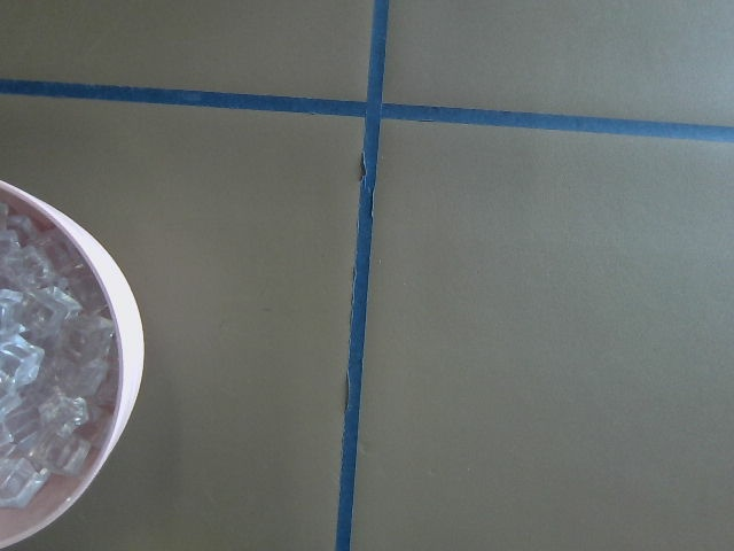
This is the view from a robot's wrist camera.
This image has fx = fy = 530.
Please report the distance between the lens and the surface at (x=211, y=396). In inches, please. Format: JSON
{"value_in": 14.4}
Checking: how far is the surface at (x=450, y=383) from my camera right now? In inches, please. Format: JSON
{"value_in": 14.4}
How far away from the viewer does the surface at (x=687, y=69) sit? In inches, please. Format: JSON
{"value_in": 14.0}
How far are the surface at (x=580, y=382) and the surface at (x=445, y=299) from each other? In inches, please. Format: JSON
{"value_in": 4.3}
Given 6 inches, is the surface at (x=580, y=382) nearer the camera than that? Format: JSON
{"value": false}
